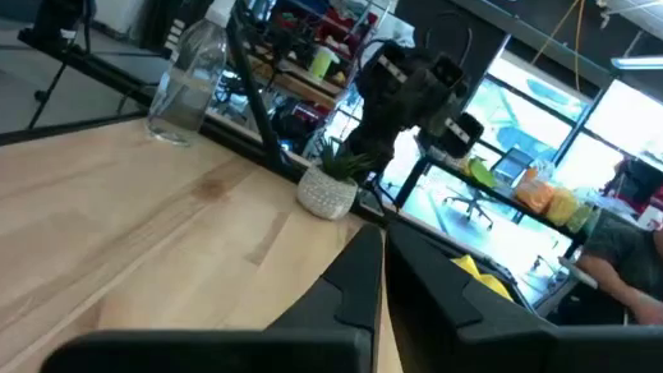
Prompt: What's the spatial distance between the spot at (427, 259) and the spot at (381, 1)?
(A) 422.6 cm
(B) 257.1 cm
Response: A

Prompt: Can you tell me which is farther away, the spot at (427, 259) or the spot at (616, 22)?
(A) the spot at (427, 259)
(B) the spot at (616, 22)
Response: B

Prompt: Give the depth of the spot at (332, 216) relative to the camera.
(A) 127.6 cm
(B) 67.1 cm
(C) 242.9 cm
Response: B

